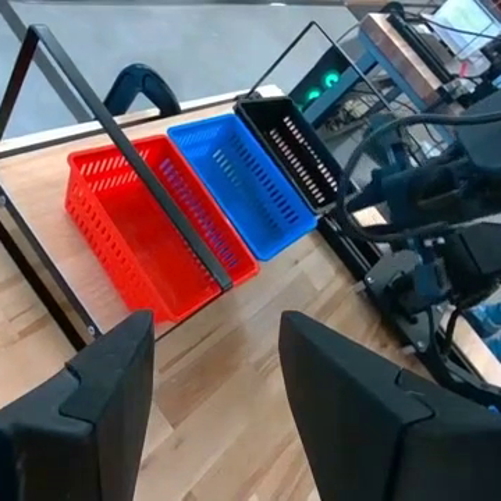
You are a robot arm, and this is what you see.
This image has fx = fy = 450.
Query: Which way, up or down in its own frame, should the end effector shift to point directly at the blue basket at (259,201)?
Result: For pointing at the blue basket at (259,201), the required vertical shift in the tool frame is down.
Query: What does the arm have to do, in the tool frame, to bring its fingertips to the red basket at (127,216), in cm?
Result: The hand-frame displacement from the fingertips to the red basket at (127,216) is 6.5 cm left, 5.7 cm down and 32.1 cm forward.
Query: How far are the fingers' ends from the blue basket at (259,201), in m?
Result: From the end effector fingertips to the blue basket at (259,201) it is 0.412 m.
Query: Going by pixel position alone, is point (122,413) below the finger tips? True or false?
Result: True.
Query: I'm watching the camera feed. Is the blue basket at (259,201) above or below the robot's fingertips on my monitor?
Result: In the frame, the blue basket at (259,201) is above the robot's fingertips.
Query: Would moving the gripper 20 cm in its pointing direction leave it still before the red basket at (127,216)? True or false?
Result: True.
